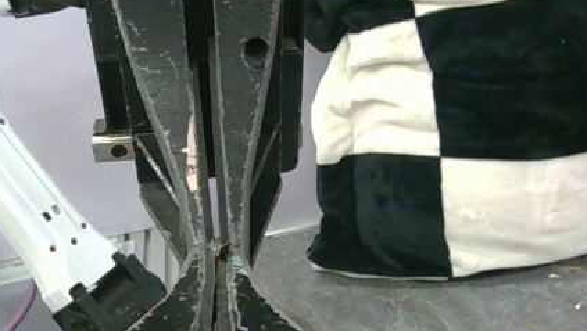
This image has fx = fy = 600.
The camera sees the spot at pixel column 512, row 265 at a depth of 24.6 in.
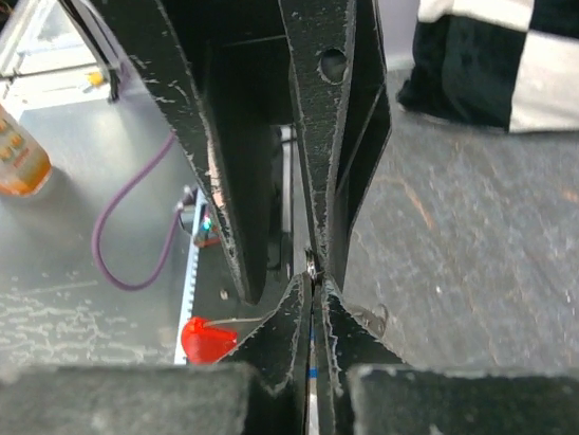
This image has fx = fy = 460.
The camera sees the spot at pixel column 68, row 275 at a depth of 23.3 in.
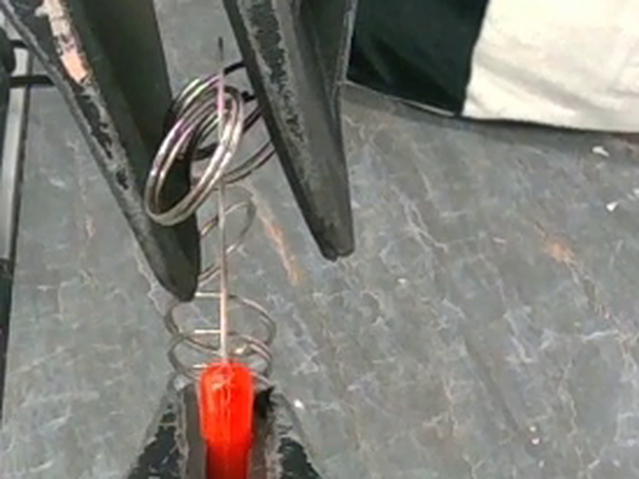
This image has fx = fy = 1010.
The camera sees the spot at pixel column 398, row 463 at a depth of 21.1 in.
